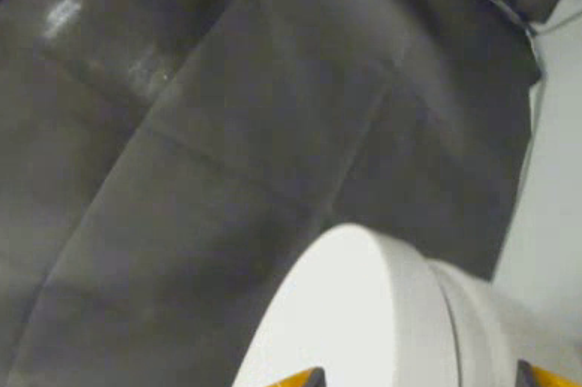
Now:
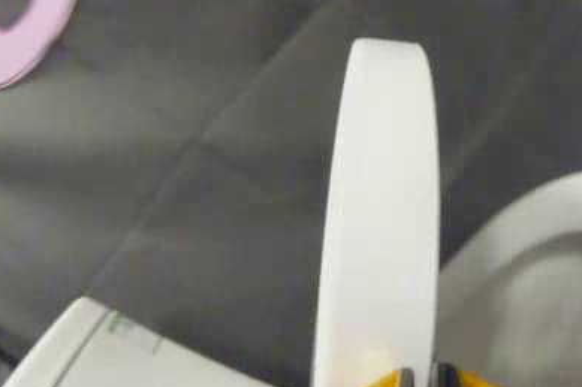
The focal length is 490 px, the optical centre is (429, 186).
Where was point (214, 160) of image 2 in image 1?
[66, 296]
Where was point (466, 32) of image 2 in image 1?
[283, 128]
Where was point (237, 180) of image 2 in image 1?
[91, 312]
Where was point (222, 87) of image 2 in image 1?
[56, 223]
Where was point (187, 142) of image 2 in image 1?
[38, 282]
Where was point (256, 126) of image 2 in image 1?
[95, 257]
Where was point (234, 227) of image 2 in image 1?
[101, 359]
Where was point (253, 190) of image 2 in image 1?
[108, 320]
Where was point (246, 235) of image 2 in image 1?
[114, 365]
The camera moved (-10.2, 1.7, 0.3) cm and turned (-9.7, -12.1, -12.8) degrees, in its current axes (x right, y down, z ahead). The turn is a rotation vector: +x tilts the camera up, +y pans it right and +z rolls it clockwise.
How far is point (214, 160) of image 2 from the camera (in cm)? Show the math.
In image 1: (66, 296)
Lens distortion: too large to triangulate
Estimated depth ≈ 66.3 cm
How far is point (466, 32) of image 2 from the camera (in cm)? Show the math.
In image 1: (283, 128)
Lens distortion: too large to triangulate
Estimated depth ≈ 80.1 cm
